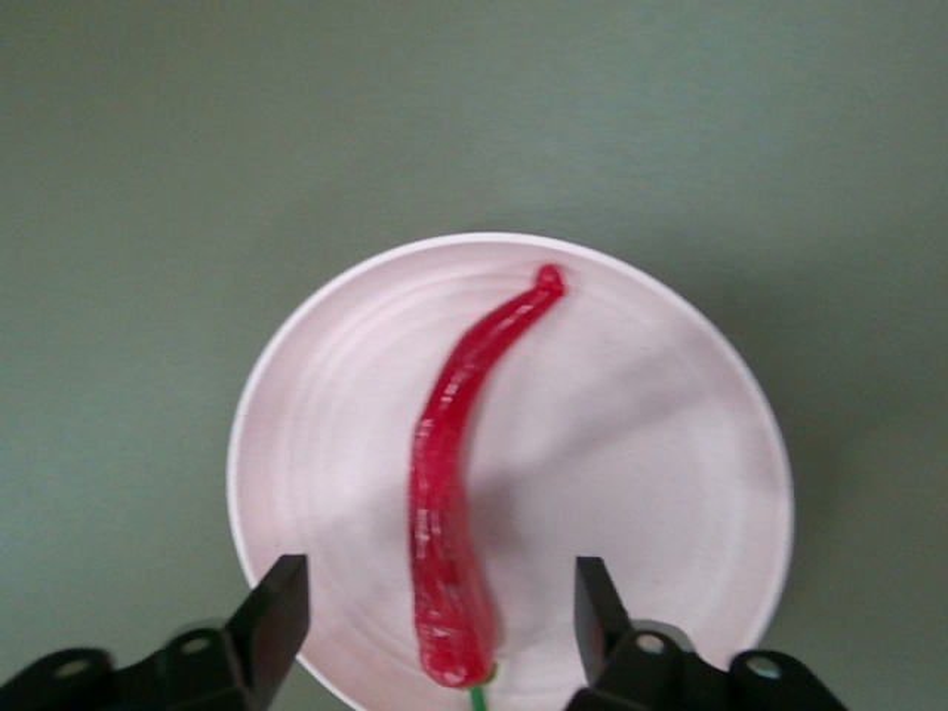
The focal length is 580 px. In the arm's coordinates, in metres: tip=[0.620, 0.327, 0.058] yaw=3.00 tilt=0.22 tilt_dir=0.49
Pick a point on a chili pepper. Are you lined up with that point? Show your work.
Chili pepper: pixel (458, 482)
Spot straight below the gripper: (478, 490)
Error right in the picture ≈ -0.008 m
Error up in the picture ≈ 0.004 m
Picture right, in the arm's axes = (cos(yaw), sin(yaw)) = (cos(3.00), sin(3.00)) = (-0.990, 0.141)
Picture up, in the arm's axes = (-sin(yaw), cos(yaw)) = (-0.141, -0.990)
Move = error right × picture right + error up × picture up = -0.008 × (-0.990, 0.141) + 0.004 × (-0.141, -0.990) = (0.007, -0.005) m
New position = tip + move = (0.620, 0.327) + (0.007, -0.005) = (0.627, 0.322) m
Distance to move = √(0.007² + (-0.005)²) = 0.009 m
Lined up (within 0.02 m)? 0.009 < 0.02, so yes
